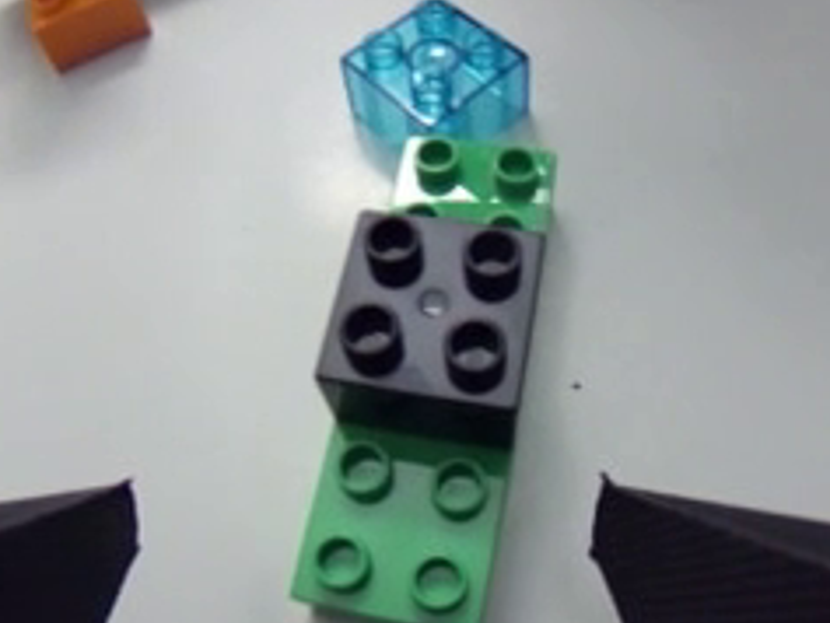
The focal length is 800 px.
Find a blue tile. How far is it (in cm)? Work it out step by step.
Pixel: (432, 75)
Edge pixels: (344, 75), (525, 62)
Apparent span = √((525 - 344)² + (75 - 62)²) = 181 px
Real span ≈ 4.1 cm
Distance from the camera = focal length × real span / apparent span = 800 × 4.1 / 181 = 18.1 cm
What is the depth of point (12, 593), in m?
0.077
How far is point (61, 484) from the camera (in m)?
0.157
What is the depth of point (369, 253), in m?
0.125
